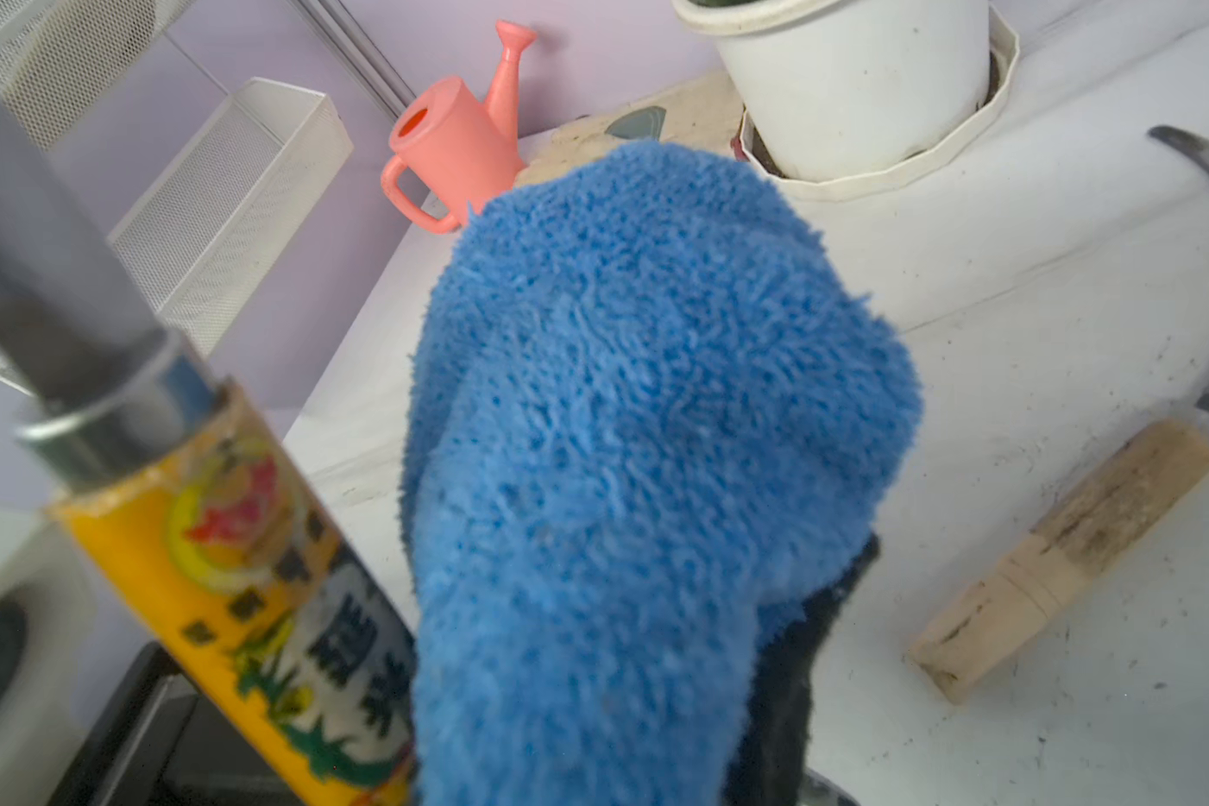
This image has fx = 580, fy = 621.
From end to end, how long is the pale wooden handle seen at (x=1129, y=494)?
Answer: 126 millimeters end to end.
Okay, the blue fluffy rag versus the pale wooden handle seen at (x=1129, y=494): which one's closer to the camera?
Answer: That would be the blue fluffy rag.
